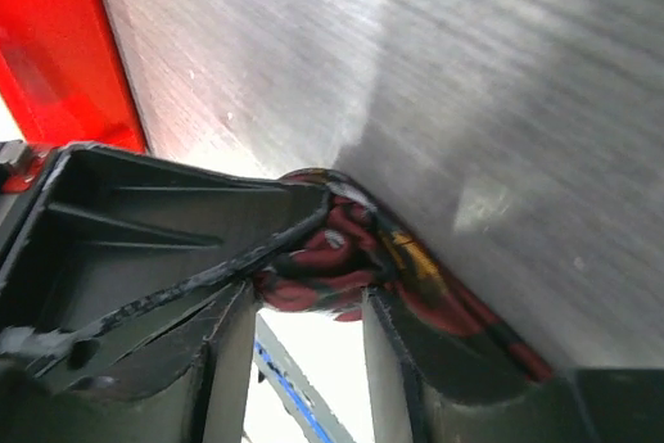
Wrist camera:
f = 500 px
how far ahead along the gripper direction is the fabric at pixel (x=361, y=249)
Answer in inches. Number only. 0.3
Relative to my fingertips, how far to the side is the fabric? Answer in inches. Number only. Positive means left. -0.6
